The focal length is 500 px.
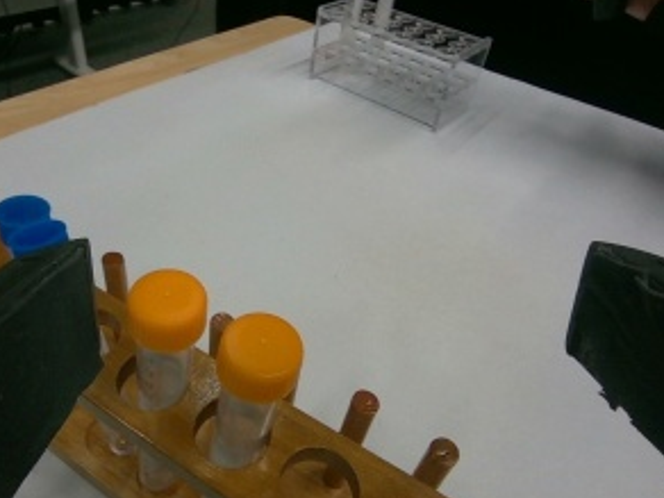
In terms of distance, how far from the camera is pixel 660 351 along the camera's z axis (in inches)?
2.84

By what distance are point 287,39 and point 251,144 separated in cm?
26.0

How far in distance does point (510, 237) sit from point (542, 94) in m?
0.29

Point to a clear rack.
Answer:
(396, 60)

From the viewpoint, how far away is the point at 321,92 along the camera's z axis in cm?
51.5

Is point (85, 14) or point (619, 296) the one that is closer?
point (619, 296)

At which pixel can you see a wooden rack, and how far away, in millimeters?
[317, 469], 160 millimeters

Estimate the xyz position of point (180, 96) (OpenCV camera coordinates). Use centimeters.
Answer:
(-14.8, -14.9, 46.7)

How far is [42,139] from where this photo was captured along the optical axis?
0.38m

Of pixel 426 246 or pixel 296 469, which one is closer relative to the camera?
pixel 296 469

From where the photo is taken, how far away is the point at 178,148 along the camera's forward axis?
15.72 inches

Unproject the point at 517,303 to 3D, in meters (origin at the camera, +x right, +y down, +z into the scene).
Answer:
(0.117, 0.035, 0.328)

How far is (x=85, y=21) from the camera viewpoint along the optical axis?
210.4cm

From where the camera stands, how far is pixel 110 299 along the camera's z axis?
17.4 cm

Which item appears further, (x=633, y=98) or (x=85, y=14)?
(x=85, y=14)

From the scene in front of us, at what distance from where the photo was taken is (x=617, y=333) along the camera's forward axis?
0.260 feet

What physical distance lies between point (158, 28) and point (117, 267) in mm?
2294

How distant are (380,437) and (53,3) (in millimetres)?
1888

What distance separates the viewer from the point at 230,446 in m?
0.13
